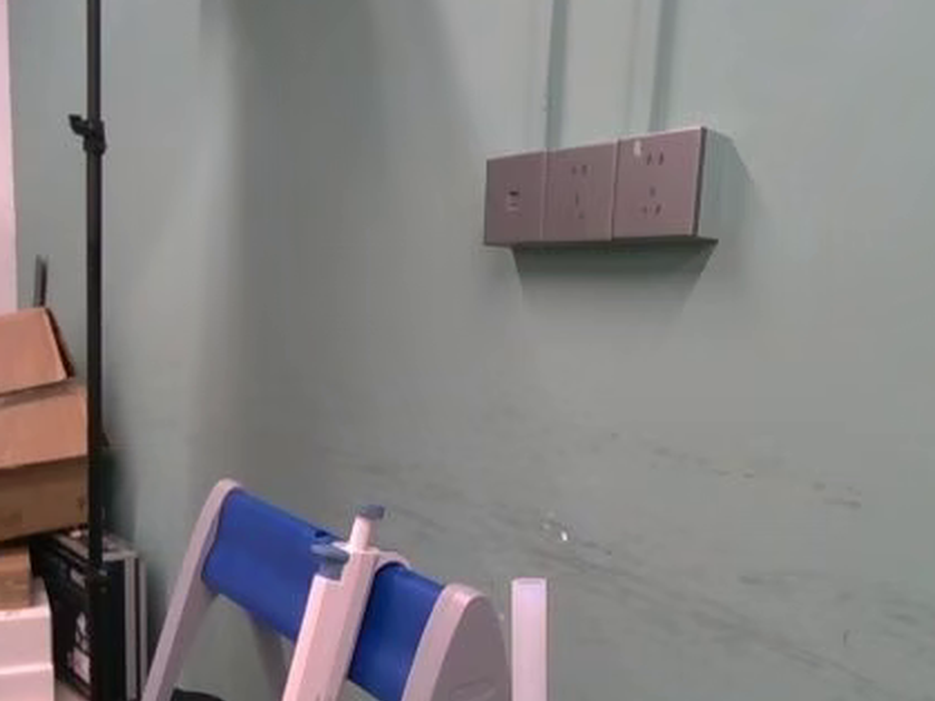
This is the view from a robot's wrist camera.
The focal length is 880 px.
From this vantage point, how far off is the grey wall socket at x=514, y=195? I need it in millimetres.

863 mm

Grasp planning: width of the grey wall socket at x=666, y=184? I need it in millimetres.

88 mm

